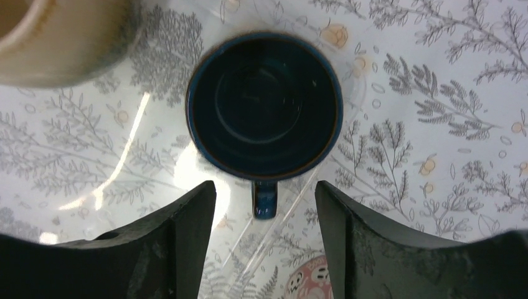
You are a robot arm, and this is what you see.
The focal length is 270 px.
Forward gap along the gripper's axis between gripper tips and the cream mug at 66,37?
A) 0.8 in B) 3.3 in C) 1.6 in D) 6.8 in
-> A
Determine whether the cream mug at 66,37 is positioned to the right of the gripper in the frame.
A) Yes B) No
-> B
